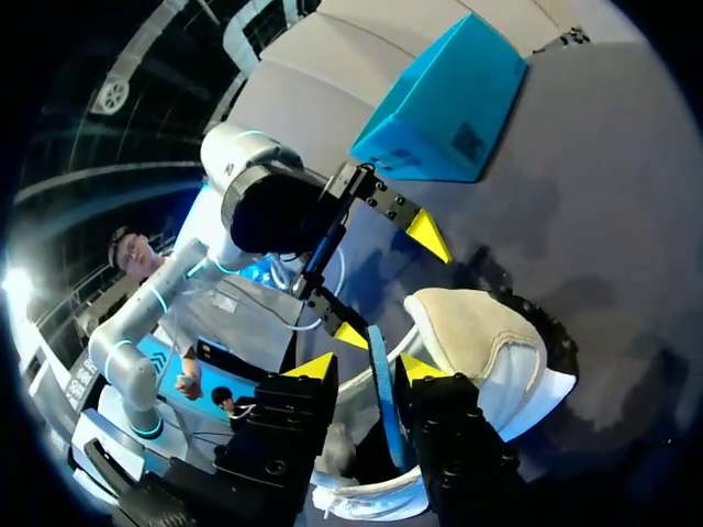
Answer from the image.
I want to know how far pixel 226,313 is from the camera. 79.0 cm.
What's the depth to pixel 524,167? 20.0 cm.
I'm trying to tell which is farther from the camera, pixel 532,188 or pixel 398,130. Pixel 398,130.
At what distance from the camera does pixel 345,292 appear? 56.0 cm.
